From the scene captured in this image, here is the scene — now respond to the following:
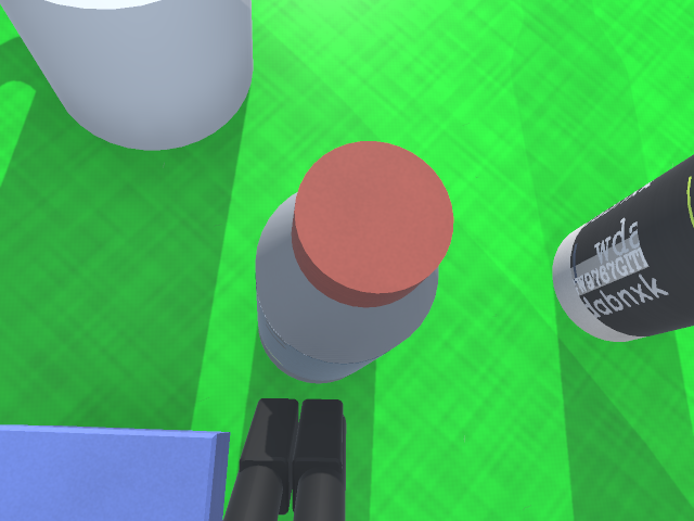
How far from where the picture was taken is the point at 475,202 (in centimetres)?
24.3

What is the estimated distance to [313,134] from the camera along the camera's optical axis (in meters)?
0.241

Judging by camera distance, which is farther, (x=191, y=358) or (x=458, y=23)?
(x=458, y=23)

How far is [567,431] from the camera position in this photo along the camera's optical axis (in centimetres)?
22.2

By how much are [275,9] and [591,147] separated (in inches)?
5.90

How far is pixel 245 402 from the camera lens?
0.686 ft

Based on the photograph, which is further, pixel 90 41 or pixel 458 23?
pixel 458 23

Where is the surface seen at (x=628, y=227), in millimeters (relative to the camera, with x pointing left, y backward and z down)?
(-90, -189, -11)

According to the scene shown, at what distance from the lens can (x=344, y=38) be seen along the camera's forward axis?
10.07 inches

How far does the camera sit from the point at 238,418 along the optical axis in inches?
8.16

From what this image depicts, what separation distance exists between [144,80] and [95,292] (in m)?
0.078

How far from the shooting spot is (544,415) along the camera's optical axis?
222 mm

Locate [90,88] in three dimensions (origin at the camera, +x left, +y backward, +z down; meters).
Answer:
(0.083, -0.190, -0.055)

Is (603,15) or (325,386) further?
(603,15)

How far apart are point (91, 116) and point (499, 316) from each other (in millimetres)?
169

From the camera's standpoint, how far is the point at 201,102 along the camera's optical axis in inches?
8.28

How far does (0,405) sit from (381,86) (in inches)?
7.39

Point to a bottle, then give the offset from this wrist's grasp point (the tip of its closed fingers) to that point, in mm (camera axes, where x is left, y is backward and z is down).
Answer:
[350, 261], offset (-11, 29, -37)
